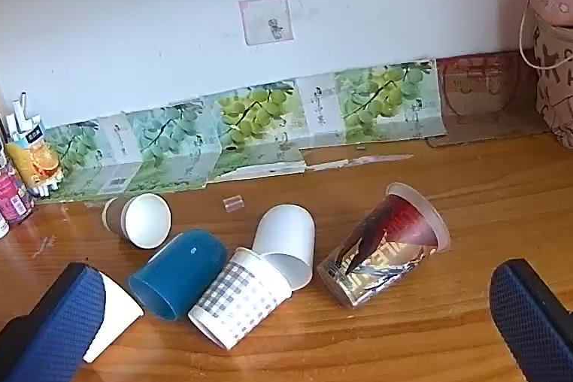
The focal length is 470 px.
Operator: Which way, leftward or rightward in the camera's view, must the white paper cup at [248, 286] be slid to knock into the printed cup at [403, 231]? Format: JSON
Robot: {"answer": "rightward"}
Operator: Sweeping a vertical line from the image's left edge toward its right, would it reach the printed cup at [403, 231] before the white paper cup at [248, 286]? Format: JSON
Robot: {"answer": "no"}
